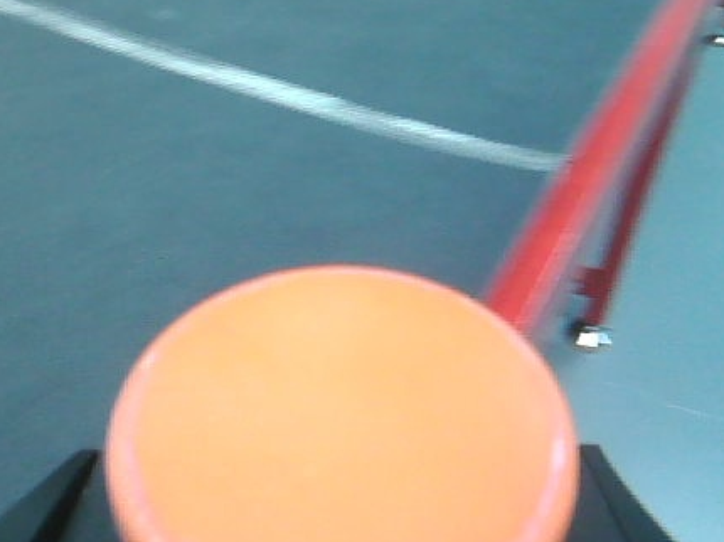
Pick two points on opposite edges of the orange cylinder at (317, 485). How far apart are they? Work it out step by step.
Real span ~ 4.7 cm
Edge pixels: (108, 485), (576, 485)
Span in the image = 576 - 108 = 468 px
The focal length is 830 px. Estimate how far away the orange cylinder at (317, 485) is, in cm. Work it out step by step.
Depth = focal length * real span / span in the image = 830 * 4.7 / 468 = 8.3 cm
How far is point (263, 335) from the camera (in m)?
0.097
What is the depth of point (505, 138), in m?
0.665
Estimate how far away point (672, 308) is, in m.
1.984
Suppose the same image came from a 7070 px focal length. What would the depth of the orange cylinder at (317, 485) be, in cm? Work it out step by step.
Depth = focal length * real span / span in the image = 7070 * 4.7 / 468 = 71.0 cm
